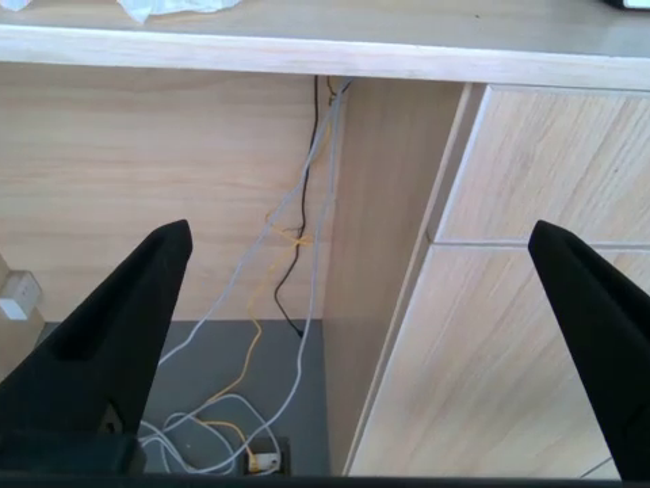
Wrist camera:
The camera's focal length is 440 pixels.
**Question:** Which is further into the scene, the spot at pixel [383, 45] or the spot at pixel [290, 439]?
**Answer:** spot at pixel [290, 439]

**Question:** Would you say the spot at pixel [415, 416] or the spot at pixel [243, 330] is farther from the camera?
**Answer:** spot at pixel [243, 330]

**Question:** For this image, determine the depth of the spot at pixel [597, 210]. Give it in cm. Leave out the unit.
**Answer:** 34.9

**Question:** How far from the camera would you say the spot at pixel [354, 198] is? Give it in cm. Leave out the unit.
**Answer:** 66.6

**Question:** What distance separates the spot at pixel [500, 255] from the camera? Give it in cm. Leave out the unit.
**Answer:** 37.4

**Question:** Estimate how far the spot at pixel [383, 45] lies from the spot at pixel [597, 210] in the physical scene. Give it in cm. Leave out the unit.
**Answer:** 22.5

